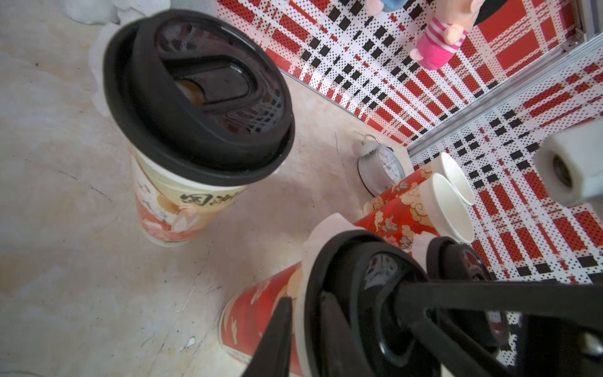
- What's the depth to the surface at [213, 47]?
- About 9.5cm.
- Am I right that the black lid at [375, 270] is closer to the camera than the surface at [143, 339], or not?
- Yes.
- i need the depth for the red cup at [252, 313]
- About 15.2cm.
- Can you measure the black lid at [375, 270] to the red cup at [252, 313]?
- About 10.0cm.
